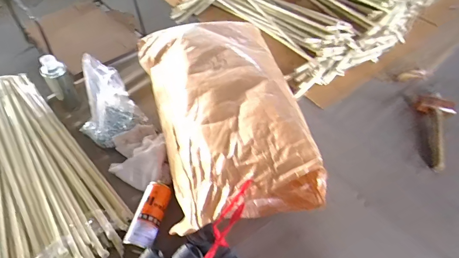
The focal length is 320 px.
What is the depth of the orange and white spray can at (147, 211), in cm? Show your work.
Endpoints: (163, 184), (136, 246)
True size ≈ 16.6 cm
Size in pixels = √((163 - 136)² + (246 - 184)²) = 68 px
Distance from the camera = focal length · true size / size in pixels = 320 · 16.6 / 68 = 78.1 cm
